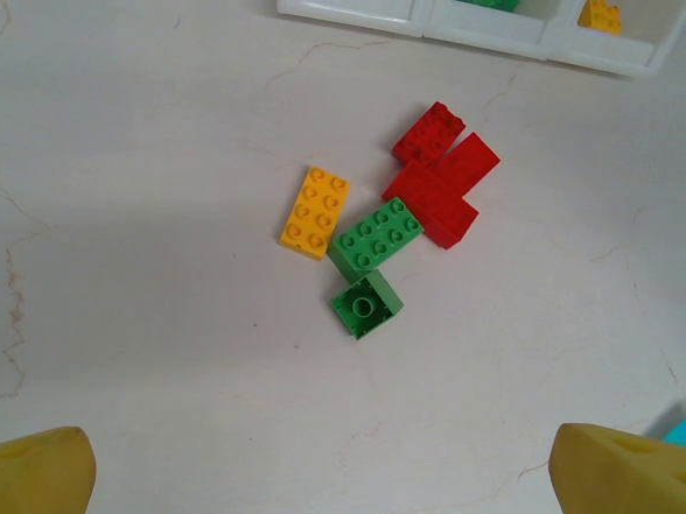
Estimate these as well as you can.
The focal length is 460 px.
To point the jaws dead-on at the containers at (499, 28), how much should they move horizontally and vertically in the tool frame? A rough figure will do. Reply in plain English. Needs 151 millimetres to the right and 96 millimetres up to point at the containers at (499, 28).
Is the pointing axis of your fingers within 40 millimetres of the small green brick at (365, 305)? no
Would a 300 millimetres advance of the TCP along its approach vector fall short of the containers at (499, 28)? yes
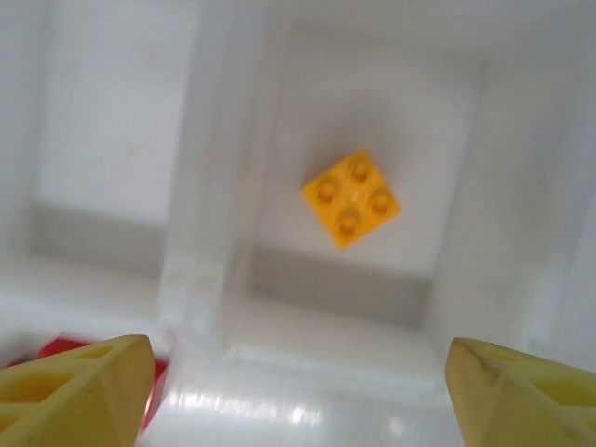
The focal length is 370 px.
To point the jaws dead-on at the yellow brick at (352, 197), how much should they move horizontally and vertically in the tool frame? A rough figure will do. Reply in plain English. Needs 22 millimetres to the right and 12 millimetres up to point at the yellow brick at (352, 197).
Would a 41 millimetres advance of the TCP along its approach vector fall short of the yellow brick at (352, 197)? yes
